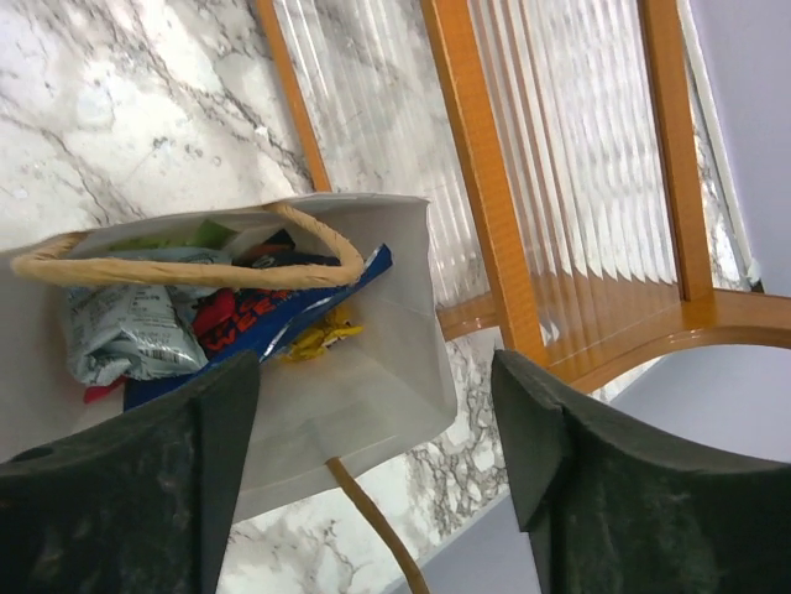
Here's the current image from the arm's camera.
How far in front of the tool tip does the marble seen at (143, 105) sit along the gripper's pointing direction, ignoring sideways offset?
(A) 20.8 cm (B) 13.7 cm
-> A
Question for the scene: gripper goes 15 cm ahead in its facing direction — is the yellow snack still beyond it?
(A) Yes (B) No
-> B
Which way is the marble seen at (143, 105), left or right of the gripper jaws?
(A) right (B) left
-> B
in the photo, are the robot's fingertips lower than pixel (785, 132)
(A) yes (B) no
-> A
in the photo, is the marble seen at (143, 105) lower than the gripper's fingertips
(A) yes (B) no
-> B
